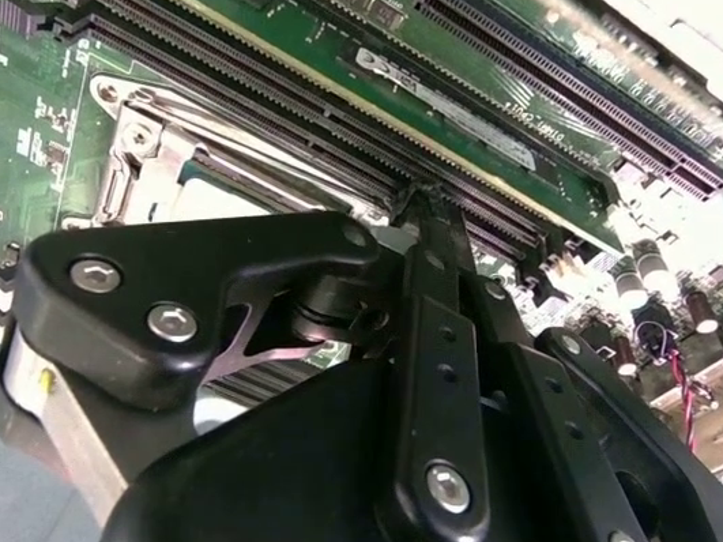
Need the farther of the spot at pixel column 95, row 346 and the spot at pixel column 341, row 145 from the camera.
The spot at pixel column 341, row 145
I'm trying to tell which is farther from the camera, the spot at pixel column 2, row 375 or the spot at pixel column 624, row 74.
The spot at pixel column 624, row 74
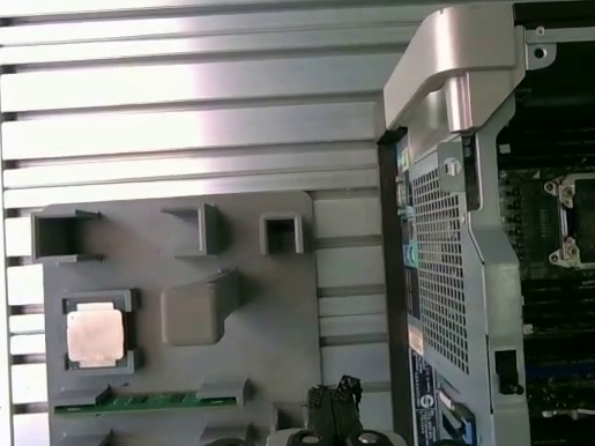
Need the farther of the spot at pixel column 318, row 347 and the spot at pixel column 448, row 307 from the camera.
The spot at pixel column 318, row 347
